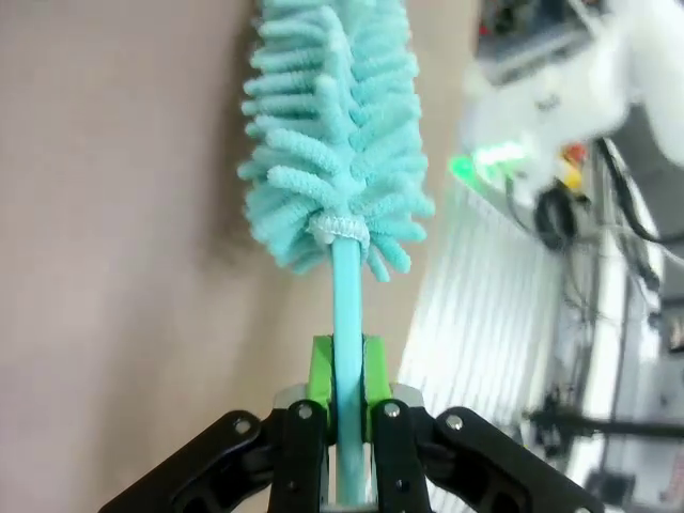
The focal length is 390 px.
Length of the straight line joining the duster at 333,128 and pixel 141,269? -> 5.4 in
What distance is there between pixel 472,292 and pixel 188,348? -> 17.6 in
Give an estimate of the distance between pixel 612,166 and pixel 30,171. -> 26.3 in
